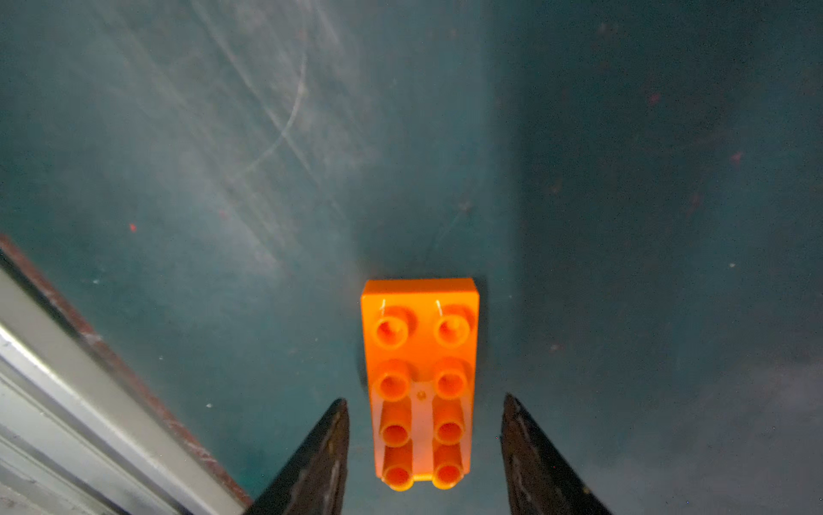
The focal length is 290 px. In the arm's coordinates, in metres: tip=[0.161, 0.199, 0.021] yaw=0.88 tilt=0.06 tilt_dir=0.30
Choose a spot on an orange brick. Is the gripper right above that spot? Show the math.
Orange brick: pixel (421, 313)
Where the gripper would land: (415, 419)
Error right in the image ≈ 0.002 m
Error up in the image ≈ 0.039 m
Image right, in the arm's axes = (cos(yaw), sin(yaw)) = (cos(0.88), sin(0.88)) = (0.637, 0.771)
Image up, in the arm's axes = (-sin(yaw), cos(yaw)) = (-0.771, 0.637)
Move = error right · image right + error up · image up = 0.002 · (0.637, 0.771) + 0.039 · (-0.771, 0.637) = (-0.029, 0.026) m
New position = tip + move = (0.161, 0.199) + (-0.029, 0.026) = (0.132, 0.225) m
Length of the move = √((-0.029)² + 0.026²) = 0.039 m
Lined up (within 0.02 m)? 0.039 ≥ 0.02, so no
